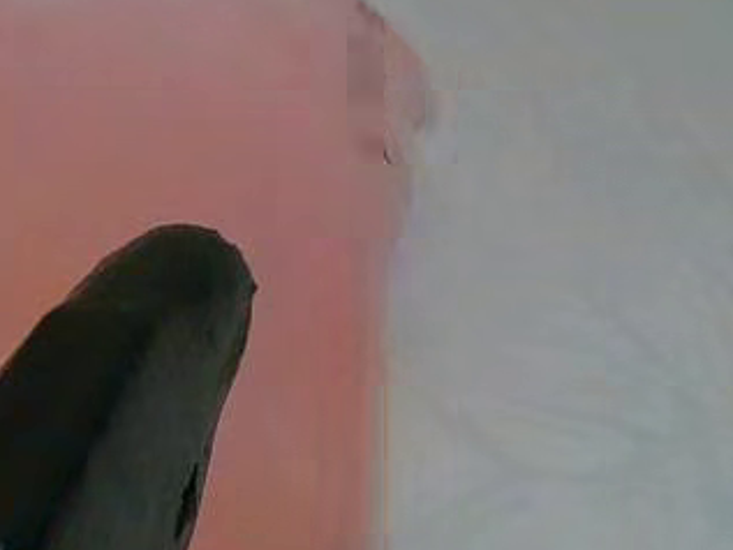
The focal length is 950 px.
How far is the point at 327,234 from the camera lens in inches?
10.53

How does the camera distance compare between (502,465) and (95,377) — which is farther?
(502,465)

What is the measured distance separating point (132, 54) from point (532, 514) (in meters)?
0.20

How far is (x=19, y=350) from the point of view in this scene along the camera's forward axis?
0.257 feet

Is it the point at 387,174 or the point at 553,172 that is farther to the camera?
the point at 553,172

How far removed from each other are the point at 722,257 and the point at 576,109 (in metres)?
0.15

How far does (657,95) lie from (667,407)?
0.33 metres

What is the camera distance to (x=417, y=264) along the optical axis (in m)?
0.42

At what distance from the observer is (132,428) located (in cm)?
7.3

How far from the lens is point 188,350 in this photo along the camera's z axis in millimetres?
87

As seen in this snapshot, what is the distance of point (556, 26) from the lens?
71.2 centimetres

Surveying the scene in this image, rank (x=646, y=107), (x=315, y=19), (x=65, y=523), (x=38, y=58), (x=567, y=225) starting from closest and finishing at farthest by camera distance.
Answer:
1. (x=65, y=523)
2. (x=38, y=58)
3. (x=315, y=19)
4. (x=567, y=225)
5. (x=646, y=107)

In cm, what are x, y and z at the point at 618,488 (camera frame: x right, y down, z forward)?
(9.3, 7.9, 34.8)

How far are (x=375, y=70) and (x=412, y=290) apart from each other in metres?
0.11

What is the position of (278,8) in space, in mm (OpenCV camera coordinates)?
(-30, -92, 324)

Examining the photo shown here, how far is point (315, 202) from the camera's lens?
0.27 metres

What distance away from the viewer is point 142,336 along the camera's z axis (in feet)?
0.26

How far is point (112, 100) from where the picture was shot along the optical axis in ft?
0.81

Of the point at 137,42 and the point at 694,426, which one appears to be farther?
the point at 694,426

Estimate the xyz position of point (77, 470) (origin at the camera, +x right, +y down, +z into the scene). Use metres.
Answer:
(-0.019, 0.013, 0.065)

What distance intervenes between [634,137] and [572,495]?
31.7 centimetres

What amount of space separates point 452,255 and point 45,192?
0.804ft

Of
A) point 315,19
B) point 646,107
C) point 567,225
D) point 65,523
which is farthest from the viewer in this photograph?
point 646,107
